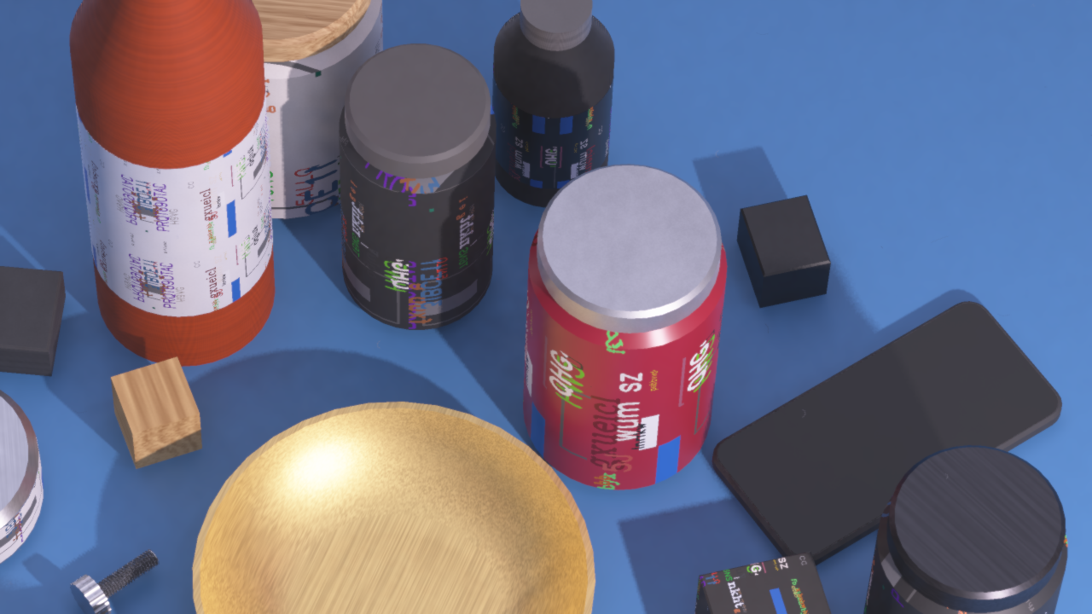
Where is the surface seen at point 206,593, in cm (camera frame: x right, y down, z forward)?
(-13.7, 11.5, 183.7)

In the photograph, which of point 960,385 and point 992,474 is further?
point 960,385

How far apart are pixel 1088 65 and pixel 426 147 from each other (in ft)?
1.144

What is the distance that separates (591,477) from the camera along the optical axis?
188.9 cm

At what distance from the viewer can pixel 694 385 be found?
6.062 feet

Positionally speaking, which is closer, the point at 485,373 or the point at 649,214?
the point at 649,214

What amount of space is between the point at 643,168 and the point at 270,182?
0.640 feet

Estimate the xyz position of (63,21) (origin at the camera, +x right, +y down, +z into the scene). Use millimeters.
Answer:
(-214, -127, 2022)

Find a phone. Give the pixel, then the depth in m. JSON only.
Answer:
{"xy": [881, 429], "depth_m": 1.911}

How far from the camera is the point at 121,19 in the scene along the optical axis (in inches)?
68.96

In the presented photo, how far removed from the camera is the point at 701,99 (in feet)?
6.590

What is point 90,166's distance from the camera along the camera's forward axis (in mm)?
1833

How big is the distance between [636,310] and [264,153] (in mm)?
173

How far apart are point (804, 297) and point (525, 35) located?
171mm

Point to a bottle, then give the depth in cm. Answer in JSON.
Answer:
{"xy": [551, 97], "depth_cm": 190.7}

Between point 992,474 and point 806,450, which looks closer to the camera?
point 992,474

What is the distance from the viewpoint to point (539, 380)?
185.8 centimetres

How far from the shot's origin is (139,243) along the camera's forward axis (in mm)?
1852

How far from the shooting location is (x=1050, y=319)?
1.952m
